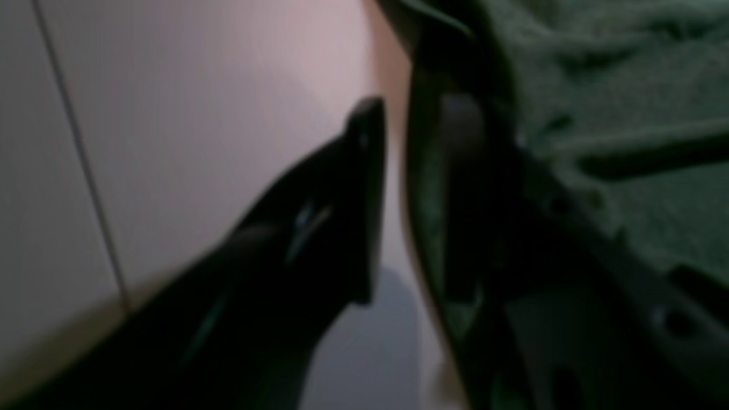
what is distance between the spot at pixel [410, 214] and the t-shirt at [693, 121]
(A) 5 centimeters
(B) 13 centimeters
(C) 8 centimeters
(B) 13 centimeters
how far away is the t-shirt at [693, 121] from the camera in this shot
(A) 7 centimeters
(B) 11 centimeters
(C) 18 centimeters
(C) 18 centimeters
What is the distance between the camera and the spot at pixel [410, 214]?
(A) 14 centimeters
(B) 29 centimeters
(A) 14 centimeters
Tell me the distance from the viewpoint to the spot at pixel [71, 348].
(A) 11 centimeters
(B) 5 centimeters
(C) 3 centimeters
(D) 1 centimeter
(A) 11 centimeters
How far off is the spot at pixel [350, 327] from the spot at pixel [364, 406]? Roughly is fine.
2 centimeters
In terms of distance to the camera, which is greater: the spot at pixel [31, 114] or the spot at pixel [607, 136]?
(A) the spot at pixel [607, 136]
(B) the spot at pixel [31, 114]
(A) the spot at pixel [607, 136]
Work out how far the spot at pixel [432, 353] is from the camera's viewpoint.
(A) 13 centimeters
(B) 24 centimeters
(A) 13 centimeters
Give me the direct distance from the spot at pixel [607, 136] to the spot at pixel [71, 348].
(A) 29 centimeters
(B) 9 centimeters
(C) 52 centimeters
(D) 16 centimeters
(D) 16 centimeters
